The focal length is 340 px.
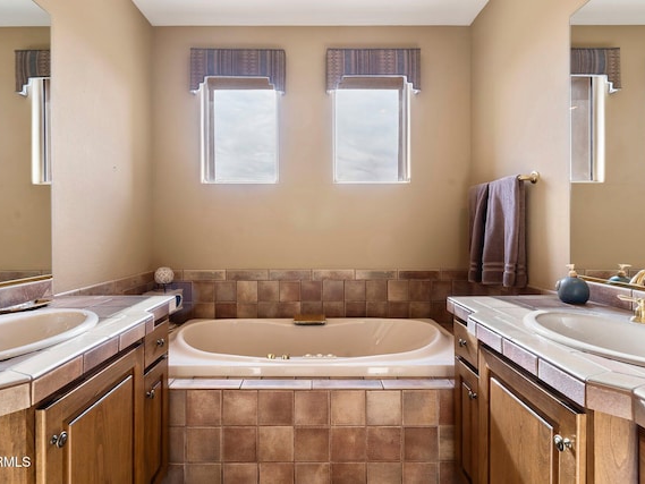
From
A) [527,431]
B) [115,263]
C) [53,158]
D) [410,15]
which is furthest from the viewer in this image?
[410,15]

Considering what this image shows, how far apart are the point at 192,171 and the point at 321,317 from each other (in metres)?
1.43

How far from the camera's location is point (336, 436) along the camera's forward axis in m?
1.49

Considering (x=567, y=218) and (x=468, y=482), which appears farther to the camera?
(x=567, y=218)

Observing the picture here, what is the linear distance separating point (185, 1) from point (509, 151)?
2287 millimetres

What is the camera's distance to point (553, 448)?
2.83ft

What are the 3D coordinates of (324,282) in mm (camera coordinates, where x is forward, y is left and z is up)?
(2510, -13, -301)

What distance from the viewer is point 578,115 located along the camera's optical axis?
5.03ft

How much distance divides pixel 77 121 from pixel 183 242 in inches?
41.1

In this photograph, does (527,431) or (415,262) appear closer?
(527,431)

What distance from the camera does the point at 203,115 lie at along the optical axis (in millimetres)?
2516

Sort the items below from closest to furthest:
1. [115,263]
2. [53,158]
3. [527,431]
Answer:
[527,431]
[53,158]
[115,263]

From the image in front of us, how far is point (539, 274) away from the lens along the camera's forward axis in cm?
184

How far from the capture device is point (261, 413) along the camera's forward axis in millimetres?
1477

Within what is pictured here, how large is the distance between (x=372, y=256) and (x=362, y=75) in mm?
1328

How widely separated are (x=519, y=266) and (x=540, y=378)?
1162mm

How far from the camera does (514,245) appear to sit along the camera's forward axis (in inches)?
75.6

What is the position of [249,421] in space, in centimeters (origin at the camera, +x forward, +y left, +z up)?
(147, 32, -78)

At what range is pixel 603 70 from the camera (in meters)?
1.41

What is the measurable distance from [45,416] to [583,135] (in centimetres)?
210

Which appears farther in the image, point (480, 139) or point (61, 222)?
point (480, 139)

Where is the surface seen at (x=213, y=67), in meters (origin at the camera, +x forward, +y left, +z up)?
(2.43, 0.79, 1.26)

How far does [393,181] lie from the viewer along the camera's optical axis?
8.35ft
